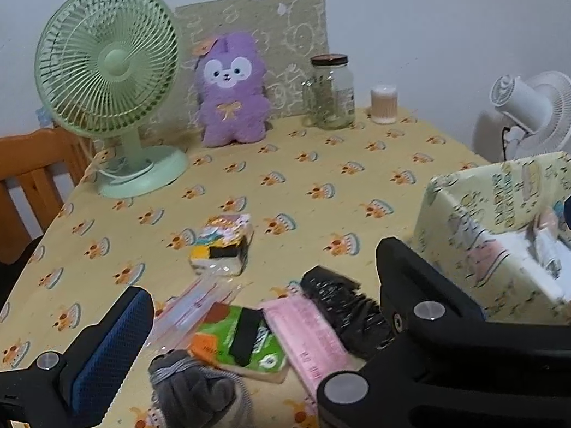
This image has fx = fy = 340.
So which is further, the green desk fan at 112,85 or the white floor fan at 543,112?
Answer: white floor fan
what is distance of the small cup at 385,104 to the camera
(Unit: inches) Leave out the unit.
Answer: 24.9
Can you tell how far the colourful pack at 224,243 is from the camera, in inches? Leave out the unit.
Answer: 13.0
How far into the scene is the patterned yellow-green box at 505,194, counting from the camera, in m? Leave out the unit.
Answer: 0.267
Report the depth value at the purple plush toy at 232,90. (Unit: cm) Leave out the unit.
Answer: 58.3
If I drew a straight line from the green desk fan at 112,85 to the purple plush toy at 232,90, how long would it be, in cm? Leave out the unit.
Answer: 24.8
